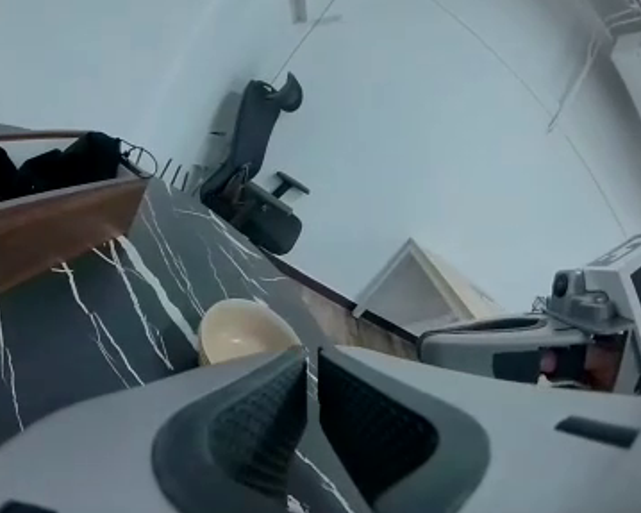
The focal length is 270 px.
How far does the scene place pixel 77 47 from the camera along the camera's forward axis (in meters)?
0.339

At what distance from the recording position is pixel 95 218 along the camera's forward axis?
24.3 centimetres

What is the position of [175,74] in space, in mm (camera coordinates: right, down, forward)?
(-506, -626, 733)

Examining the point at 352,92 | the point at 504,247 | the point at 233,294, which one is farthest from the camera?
the point at 504,247

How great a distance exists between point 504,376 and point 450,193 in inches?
74.85

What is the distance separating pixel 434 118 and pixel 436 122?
2.7 centimetres

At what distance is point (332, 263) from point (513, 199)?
1495 mm

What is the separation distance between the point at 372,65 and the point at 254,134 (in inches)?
33.61

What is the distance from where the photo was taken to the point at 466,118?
1.556 meters

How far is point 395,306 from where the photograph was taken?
7.171 feet

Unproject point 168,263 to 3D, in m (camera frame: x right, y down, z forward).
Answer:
(-0.211, 0.014, 0.346)

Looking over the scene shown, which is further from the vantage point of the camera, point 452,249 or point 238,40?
point 452,249

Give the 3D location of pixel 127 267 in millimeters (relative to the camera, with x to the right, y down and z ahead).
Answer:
(-239, 20, 292)

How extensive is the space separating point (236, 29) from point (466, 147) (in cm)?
159.5

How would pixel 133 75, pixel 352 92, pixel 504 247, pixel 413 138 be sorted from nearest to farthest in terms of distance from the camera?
pixel 133 75, pixel 352 92, pixel 413 138, pixel 504 247

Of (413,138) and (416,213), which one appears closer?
(413,138)

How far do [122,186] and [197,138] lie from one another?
1.079 meters

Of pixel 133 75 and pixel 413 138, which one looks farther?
pixel 413 138

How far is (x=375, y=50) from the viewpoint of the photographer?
1.340m

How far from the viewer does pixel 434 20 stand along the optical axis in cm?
125.7

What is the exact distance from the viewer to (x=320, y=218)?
1.819 metres

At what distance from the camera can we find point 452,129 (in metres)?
1.586

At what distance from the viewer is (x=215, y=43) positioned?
2.559ft
